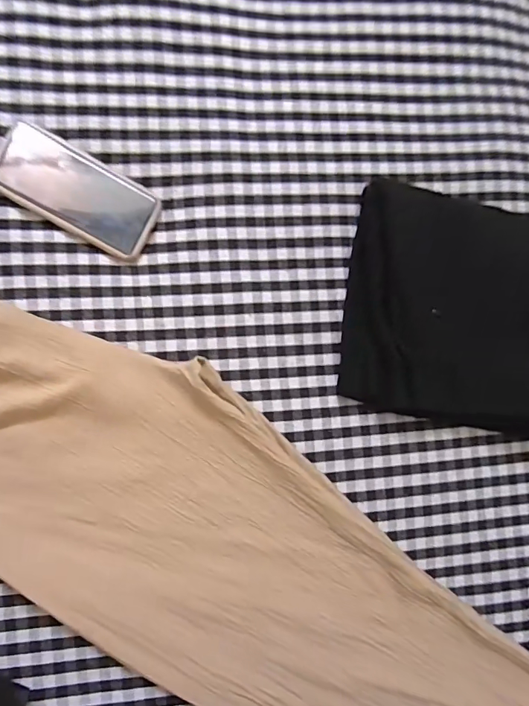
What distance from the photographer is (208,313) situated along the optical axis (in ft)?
1.570

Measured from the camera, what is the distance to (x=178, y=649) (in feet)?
1.211

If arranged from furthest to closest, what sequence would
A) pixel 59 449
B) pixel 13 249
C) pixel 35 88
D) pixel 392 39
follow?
pixel 392 39 → pixel 35 88 → pixel 13 249 → pixel 59 449

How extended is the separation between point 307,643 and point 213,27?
69.1 centimetres

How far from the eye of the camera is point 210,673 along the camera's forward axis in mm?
370

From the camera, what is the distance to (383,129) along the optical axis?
1.949ft

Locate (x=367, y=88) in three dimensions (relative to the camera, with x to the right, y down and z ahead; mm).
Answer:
(105, -288, 604)

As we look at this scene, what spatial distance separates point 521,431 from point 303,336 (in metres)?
0.277

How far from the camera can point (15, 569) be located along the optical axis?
334 millimetres

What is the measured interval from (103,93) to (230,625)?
0.591 m

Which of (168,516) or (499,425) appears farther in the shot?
(499,425)

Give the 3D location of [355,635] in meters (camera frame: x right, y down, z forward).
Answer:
(0.102, 0.317, 0.429)

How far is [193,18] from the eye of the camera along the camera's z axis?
556 millimetres

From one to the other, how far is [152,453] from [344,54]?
515 mm

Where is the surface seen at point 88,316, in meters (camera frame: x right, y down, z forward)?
(-0.193, -0.035, 0.444)

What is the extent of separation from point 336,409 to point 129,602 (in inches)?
12.20

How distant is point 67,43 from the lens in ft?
1.666

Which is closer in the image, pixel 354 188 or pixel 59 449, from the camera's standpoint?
pixel 59 449

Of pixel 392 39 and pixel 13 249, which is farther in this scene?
pixel 392 39

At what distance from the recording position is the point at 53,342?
0.400m

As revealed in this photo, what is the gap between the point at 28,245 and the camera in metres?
0.445

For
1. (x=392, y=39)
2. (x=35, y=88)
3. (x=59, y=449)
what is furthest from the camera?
(x=392, y=39)

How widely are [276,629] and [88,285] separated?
426 mm
